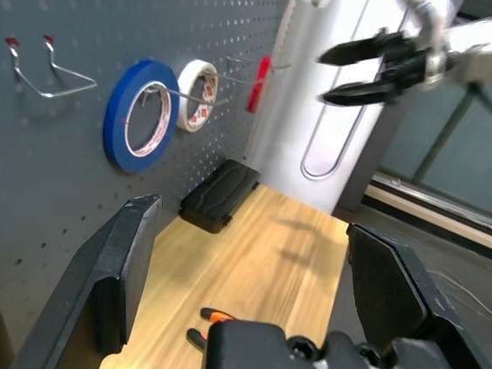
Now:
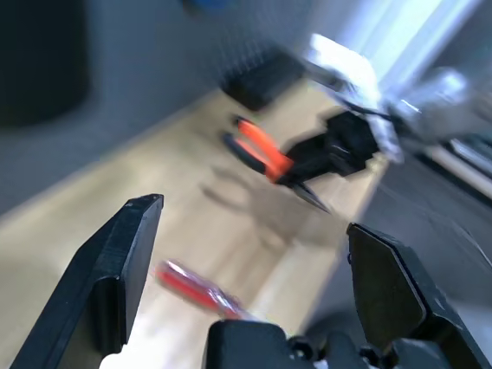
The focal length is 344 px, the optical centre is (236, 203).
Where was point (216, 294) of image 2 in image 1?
out of view
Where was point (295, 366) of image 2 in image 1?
on the gripper
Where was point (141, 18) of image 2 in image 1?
[80, 199]
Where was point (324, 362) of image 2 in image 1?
on the gripper
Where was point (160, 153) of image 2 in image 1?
hidden
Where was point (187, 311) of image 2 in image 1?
out of view
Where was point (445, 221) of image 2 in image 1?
[428, 268]
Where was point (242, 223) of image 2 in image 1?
hidden
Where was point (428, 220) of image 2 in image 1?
hidden
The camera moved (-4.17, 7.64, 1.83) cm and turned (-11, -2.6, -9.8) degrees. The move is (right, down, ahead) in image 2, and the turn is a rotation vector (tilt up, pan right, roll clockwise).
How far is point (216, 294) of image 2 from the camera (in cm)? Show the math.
In image 1: out of view, so can't triangulate
Estimated depth ≈ 33.6 cm
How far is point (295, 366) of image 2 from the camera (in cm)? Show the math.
In image 1: it moves with the camera, so can't triangulate
Estimated depth ≈ 5.7 cm
